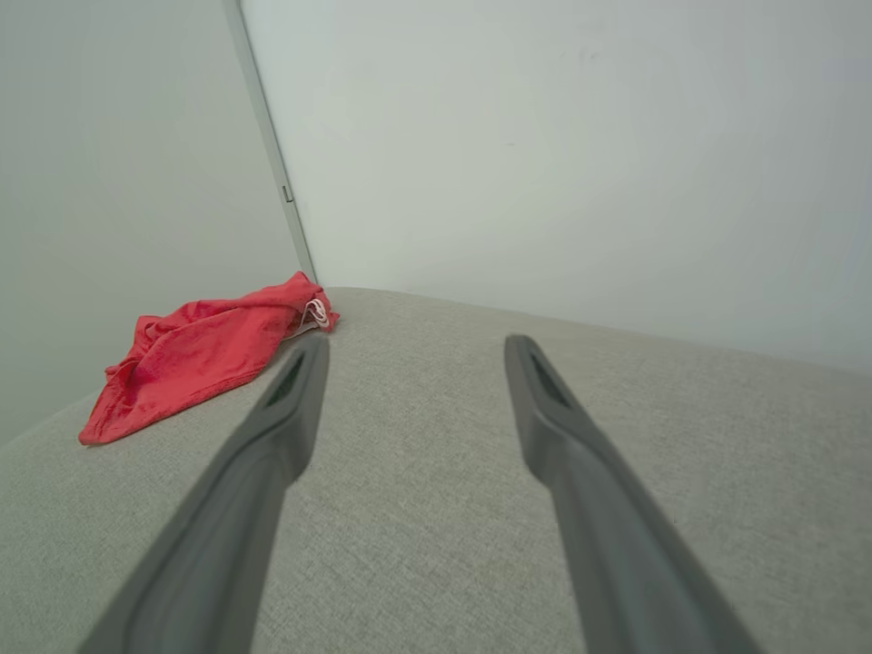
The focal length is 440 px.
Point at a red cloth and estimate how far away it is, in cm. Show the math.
Position in the image: (204, 348)
Endpoints: (103, 389), (324, 292)
Span in the image = √((324 - 103)² + (389 - 292)²) = 241 px
Physical span ≈ 23.3 cm
Distance = focal length · physical span / span in the image = 440 · 23.3 / 241 = 42.5 cm
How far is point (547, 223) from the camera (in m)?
0.619
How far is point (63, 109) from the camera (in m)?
0.642
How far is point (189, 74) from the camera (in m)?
0.771
